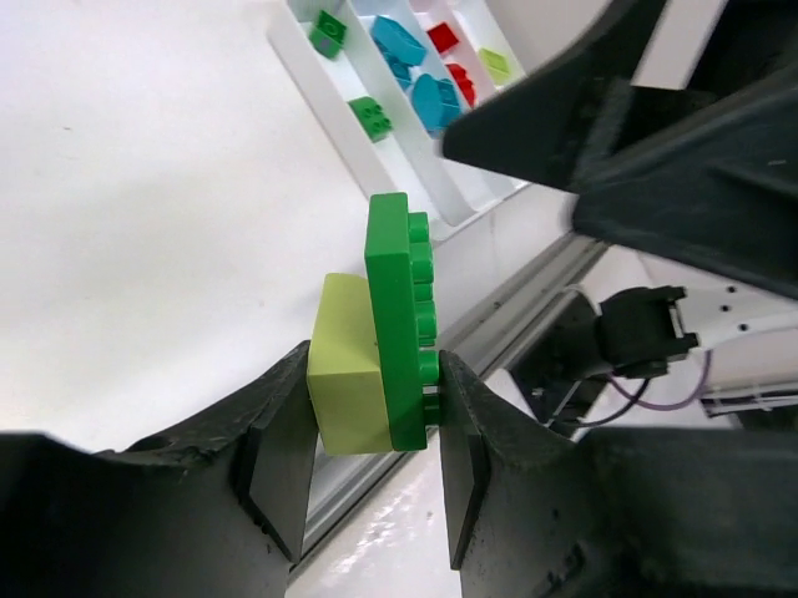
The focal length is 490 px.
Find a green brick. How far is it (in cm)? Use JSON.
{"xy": [397, 236], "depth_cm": 10.6}
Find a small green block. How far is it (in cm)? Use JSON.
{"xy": [328, 34], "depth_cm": 48.3}
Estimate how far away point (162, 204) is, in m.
0.358
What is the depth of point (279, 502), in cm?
9.6
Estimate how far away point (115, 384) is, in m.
0.307
